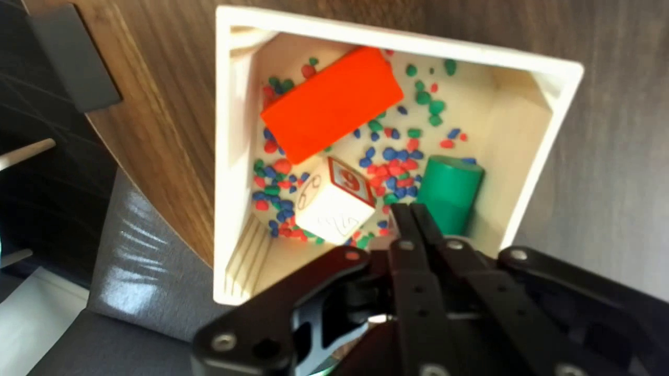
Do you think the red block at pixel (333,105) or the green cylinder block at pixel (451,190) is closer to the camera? the red block
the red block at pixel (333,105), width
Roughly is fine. 31 mm
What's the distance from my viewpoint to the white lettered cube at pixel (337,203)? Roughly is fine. 197 mm
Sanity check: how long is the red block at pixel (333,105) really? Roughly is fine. 60 mm
